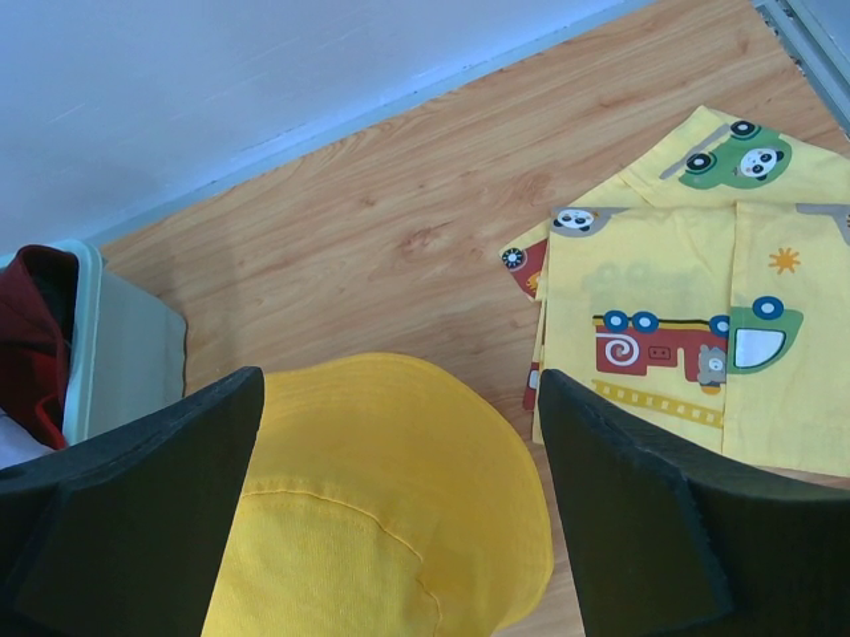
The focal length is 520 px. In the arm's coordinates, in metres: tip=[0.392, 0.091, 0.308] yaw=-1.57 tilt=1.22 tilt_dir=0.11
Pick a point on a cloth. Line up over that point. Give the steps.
Cloth: pixel (21, 445)
Where the gripper would land: (493, 440)
Offset right in the image ≈ -0.296 m
Offset up in the image ≈ -0.001 m
Image right, in the arm's axes = (cos(yaw), sin(yaw)) = (cos(-1.57), sin(-1.57)) = (0.001, -1.000)
Image up, in the arm's axes = (-sin(yaw), cos(yaw)) = (1.000, 0.001)
Move = offset right × image right + offset up × image up = -0.296 × (0.001, -1.000) + (-0.001) × (1.000, 0.001) = (-0.001, 0.296) m
Goal = tip + move = (0.392, 0.091) + (-0.001, 0.296) = (0.391, 0.387) m
Distance to move = √((-0.001)² + 0.296²) = 0.296 m
Lined up already (within 0.02 m)? 0.296 ≥ 0.02, so no
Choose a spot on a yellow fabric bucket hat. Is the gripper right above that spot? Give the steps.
Yellow fabric bucket hat: pixel (391, 518)
Where the gripper would land: (493, 440)
Offset right in the image ≈ -0.030 m
Offset up in the image ≈ -0.040 m
Image right, in the arm's axes = (cos(yaw), sin(yaw)) = (cos(-1.57), sin(-1.57)) = (0.001, -1.000)
Image up, in the arm's axes = (-sin(yaw), cos(yaw)) = (1.000, 0.001)
Move = offset right × image right + offset up × image up = -0.030 × (0.001, -1.000) + (-0.040) × (1.000, 0.001) = (-0.040, 0.030) m
Goal = tip + move = (0.392, 0.091) + (-0.040, 0.030) = (0.352, 0.121) m
Distance to move = √((-0.040)² + 0.030²) = 0.050 m
Lined up (within 0.02 m)? 0.050 ≥ 0.02, so no
